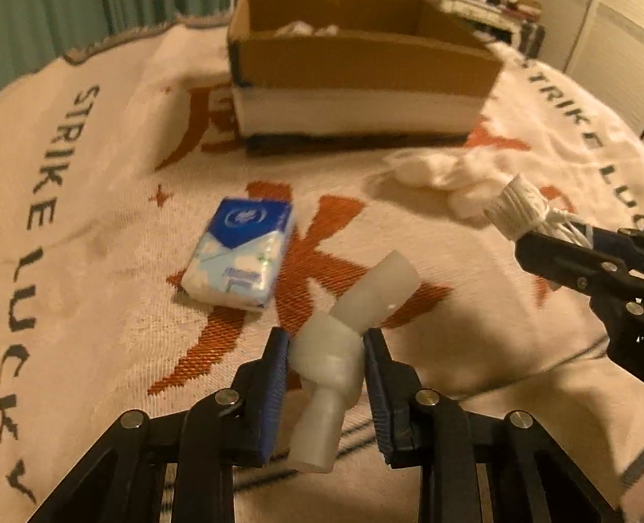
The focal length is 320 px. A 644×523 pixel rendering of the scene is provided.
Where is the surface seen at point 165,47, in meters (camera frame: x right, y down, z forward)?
(-0.219, -0.297, 0.327)

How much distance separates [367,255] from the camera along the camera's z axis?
0.197m

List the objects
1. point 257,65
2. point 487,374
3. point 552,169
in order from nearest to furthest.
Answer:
point 487,374, point 257,65, point 552,169

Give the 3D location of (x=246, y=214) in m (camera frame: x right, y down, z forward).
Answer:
(-0.048, -0.030, 0.195)

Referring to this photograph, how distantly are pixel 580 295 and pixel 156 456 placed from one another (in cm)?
26.2

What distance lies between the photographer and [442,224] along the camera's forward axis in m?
0.213

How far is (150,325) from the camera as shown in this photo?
0.168 meters

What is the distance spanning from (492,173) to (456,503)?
219 mm

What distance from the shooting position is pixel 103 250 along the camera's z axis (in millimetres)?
195

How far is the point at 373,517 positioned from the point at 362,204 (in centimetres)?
19.7

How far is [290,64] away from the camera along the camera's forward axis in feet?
0.586

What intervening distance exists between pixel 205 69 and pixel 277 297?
308 millimetres

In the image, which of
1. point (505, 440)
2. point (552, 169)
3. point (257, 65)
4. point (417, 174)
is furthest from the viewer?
point (552, 169)

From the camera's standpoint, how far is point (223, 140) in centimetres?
25.9

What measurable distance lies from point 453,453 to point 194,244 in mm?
193

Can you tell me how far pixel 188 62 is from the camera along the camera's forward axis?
31.4cm

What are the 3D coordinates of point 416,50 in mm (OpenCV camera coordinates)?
(66, -147, 178)

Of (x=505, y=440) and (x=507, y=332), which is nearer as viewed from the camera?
(x=505, y=440)

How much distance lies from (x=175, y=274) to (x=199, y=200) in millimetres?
62

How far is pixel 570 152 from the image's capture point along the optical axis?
0.311 m

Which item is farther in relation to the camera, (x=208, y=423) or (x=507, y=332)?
(x=507, y=332)

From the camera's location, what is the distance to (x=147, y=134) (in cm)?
25.5

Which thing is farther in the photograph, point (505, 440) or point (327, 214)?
point (327, 214)
